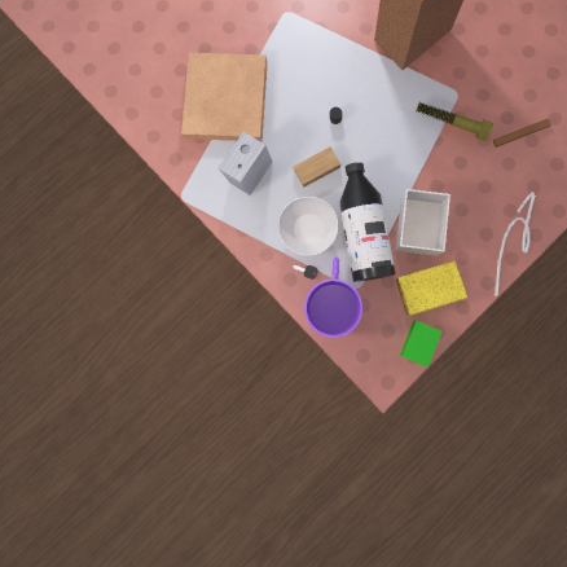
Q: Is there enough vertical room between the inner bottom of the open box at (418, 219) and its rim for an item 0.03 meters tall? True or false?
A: true
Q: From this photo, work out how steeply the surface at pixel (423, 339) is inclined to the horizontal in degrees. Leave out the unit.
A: 0
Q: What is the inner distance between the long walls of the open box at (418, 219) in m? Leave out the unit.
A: 0.06
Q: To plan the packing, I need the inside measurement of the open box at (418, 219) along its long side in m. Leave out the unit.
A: 0.09
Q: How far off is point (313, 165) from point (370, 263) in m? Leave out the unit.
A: 0.20
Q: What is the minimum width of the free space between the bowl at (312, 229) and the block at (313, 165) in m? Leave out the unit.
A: 0.03
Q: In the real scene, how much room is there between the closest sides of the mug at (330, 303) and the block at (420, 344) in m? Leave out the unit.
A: 0.09
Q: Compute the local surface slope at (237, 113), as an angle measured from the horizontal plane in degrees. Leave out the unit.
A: 0
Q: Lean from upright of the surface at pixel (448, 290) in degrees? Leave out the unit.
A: 90
